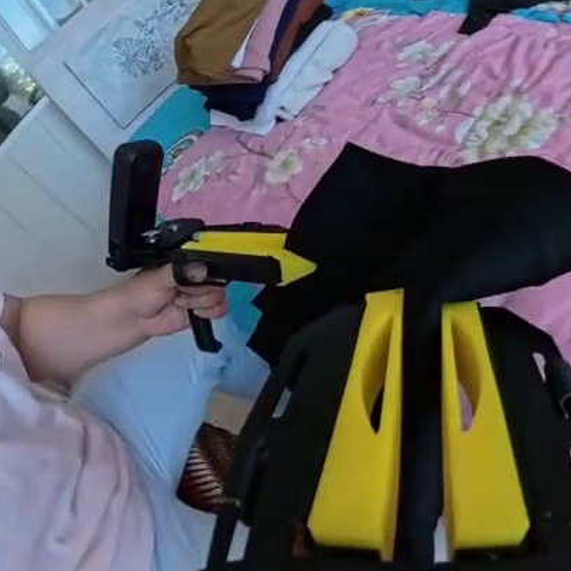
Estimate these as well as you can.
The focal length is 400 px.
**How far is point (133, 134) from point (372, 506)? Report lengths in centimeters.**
178.8

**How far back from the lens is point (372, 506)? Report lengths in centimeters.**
6.1

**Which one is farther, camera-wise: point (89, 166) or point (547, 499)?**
point (89, 166)

